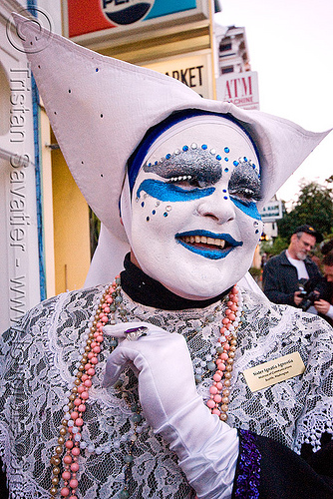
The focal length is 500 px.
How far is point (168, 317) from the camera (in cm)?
64.6
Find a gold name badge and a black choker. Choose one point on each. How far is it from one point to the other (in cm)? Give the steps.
Gold name badge: pixel (274, 371), depth ≈ 59.3 cm
Black choker: pixel (157, 290), depth ≈ 63.9 cm
Offset across the image ≈ 16.9 cm
Depth offset = 63.9 - 59.3 = 4.6 cm
Straight-line distance = √(offset across the image² + depth offset²) = √(16.9² + 4.6²) = 17.5 cm
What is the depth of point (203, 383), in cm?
60.2
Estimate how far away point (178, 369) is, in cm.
53.8
